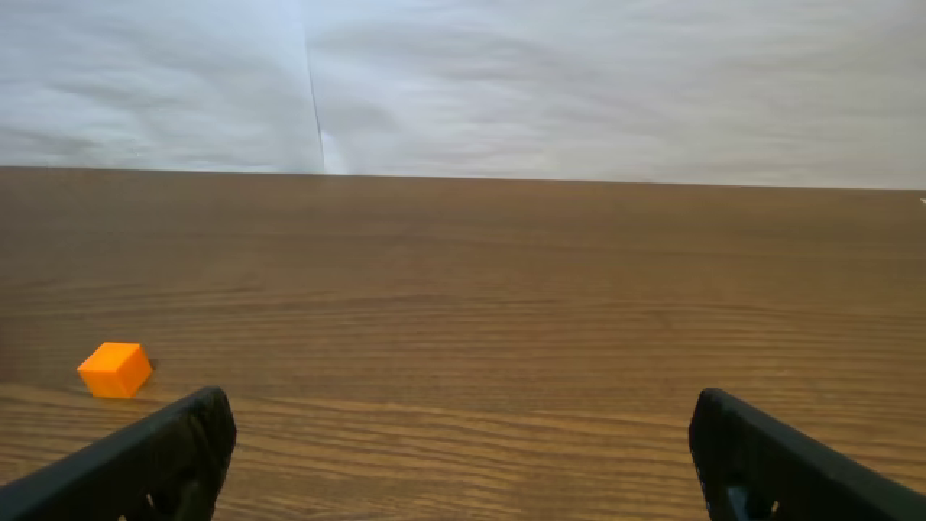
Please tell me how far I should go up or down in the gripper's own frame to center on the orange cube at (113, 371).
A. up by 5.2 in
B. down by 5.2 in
B
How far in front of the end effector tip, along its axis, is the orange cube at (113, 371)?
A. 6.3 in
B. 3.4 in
A
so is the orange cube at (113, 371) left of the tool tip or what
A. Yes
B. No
A
